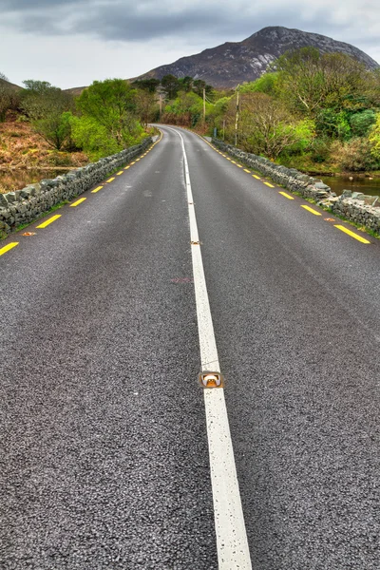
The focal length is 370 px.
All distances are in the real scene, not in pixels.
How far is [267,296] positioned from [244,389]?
2060mm

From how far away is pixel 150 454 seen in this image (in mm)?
2402

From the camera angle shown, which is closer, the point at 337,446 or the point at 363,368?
the point at 337,446

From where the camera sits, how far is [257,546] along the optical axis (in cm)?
188

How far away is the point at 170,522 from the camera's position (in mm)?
1964

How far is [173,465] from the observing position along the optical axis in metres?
2.33

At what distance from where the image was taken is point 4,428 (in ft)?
8.55

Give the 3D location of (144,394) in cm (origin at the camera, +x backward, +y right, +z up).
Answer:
(-297, -36, -88)

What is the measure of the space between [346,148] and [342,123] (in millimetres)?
4725

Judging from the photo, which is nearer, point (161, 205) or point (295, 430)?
point (295, 430)

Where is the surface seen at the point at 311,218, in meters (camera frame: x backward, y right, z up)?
(-9.77, 3.19, 1.76)

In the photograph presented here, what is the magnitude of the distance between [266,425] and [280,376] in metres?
0.64

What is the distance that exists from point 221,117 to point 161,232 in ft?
180

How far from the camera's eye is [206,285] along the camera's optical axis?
528 centimetres

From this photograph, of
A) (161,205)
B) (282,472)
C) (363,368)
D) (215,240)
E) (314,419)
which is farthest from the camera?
(161,205)

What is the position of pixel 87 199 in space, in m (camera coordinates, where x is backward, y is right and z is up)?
(-11.92, -3.28, 2.73)

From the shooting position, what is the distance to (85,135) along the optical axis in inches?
1459

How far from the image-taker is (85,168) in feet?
48.0

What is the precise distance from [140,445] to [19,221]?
732 centimetres

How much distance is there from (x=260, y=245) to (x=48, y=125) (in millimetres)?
49492

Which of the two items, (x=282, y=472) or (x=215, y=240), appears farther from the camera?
(x=215, y=240)

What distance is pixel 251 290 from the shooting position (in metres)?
5.15

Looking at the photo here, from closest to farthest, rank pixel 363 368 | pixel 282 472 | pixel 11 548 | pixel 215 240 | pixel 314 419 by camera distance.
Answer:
pixel 11 548 < pixel 282 472 < pixel 314 419 < pixel 363 368 < pixel 215 240
